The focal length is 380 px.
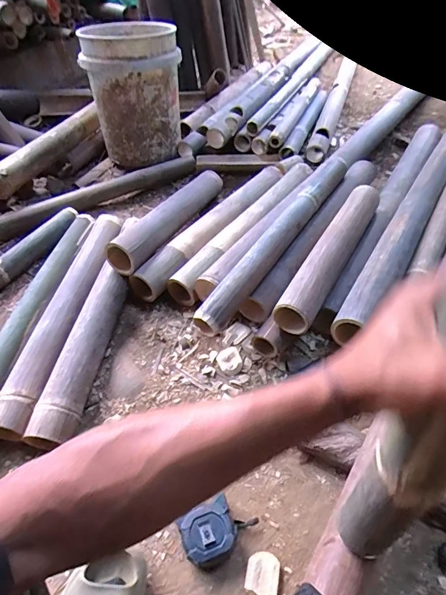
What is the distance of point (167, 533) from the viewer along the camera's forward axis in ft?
1.97

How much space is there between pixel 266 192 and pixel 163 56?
0.51m

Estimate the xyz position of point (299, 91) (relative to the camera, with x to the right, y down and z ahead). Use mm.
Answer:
(305, -818, 1503)

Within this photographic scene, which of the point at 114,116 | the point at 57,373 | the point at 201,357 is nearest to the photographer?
the point at 57,373

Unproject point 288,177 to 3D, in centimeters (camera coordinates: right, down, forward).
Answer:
(19.4, -35.4, 112.5)

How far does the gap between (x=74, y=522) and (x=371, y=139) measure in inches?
53.57

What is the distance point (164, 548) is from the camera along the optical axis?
1.936 feet

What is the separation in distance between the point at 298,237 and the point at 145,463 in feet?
2.48

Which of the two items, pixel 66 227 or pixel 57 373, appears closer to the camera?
pixel 57 373

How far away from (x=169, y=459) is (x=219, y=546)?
421 mm

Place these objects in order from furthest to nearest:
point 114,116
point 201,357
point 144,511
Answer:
point 114,116
point 201,357
point 144,511

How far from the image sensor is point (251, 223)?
98.3cm

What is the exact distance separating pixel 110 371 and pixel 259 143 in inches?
36.33

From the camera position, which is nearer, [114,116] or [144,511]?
[144,511]

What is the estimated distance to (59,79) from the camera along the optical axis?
5.151ft

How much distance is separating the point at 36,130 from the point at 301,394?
1754mm

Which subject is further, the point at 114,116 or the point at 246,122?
the point at 246,122

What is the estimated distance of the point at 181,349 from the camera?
830 millimetres

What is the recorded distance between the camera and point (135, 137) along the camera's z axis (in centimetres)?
121.9

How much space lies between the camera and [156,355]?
82.1cm

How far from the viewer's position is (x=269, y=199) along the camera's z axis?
1.06 m

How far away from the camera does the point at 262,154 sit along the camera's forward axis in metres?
1.32

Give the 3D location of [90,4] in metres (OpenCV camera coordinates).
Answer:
(-0.599, -1.325, 1.713)
